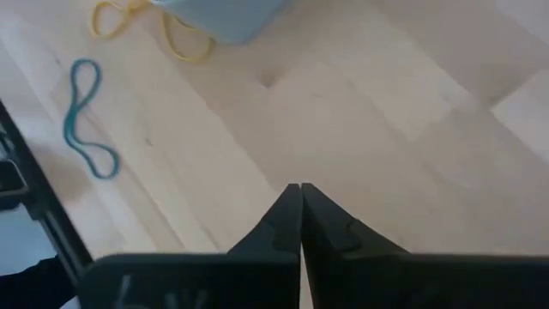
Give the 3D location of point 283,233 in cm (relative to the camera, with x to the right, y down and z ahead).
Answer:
(0.3, 1.9, 6.7)

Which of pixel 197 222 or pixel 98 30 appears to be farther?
pixel 98 30

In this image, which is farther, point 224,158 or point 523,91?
point 224,158

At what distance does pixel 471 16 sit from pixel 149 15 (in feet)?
0.84

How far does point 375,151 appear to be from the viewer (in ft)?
0.63

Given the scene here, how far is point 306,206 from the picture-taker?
0.09 m

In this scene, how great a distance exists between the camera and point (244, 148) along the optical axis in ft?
0.73

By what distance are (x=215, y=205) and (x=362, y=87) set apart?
0.14 metres

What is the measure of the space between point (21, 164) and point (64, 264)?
0.11m

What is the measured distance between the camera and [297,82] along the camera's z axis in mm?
210

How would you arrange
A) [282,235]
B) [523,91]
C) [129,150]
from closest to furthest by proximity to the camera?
[282,235]
[523,91]
[129,150]

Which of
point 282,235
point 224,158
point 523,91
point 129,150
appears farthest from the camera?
point 129,150

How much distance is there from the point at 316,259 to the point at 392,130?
134mm

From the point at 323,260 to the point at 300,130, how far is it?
14.1 centimetres

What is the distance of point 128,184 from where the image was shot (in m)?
0.25

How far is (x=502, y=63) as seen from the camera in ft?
0.56

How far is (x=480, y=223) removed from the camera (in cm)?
17.1

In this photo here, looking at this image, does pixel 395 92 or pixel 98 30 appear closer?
pixel 395 92

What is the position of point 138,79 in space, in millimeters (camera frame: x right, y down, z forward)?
(-124, -68, 256)

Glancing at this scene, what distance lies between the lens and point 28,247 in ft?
0.93

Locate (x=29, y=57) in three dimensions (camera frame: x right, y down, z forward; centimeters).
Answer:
(-26.6, -10.5, 30.2)

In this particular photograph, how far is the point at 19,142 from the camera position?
0.30 m

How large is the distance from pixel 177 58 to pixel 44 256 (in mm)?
240
